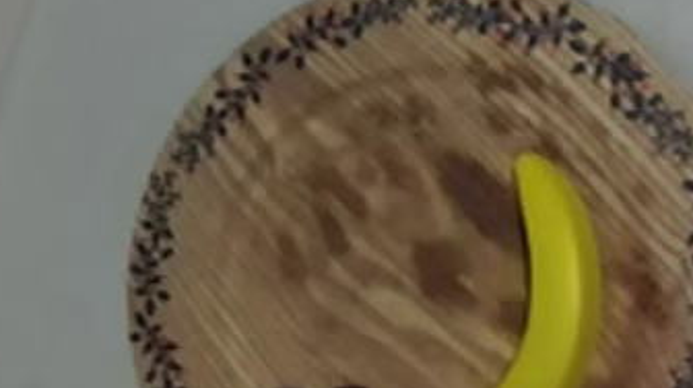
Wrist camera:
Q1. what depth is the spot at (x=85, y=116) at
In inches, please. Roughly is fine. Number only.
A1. 18

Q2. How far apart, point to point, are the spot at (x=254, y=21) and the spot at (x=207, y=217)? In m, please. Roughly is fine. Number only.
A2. 0.11

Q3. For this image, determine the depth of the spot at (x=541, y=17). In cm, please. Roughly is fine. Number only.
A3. 37

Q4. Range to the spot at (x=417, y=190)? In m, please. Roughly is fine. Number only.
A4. 0.39

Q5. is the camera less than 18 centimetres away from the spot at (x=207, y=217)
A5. No.

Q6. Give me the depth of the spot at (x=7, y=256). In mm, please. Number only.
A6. 474

